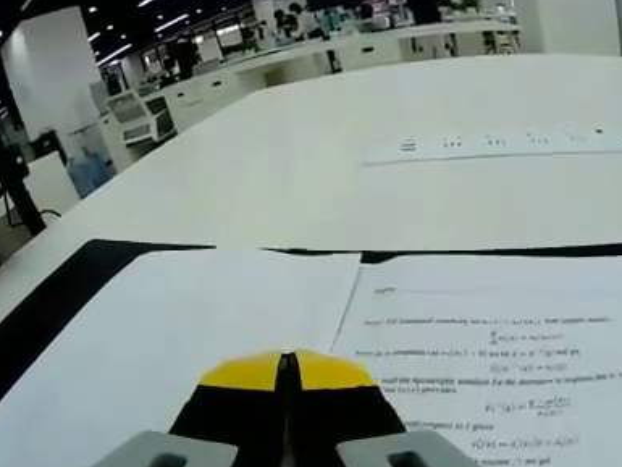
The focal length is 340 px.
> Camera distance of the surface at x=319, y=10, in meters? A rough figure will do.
4.54 m
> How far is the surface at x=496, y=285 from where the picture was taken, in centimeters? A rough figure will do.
13 cm
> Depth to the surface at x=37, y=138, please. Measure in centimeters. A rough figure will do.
317 cm
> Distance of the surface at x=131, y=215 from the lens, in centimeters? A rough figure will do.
33 cm
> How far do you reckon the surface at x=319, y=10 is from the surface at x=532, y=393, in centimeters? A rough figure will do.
568 cm
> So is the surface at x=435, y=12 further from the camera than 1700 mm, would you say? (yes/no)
yes
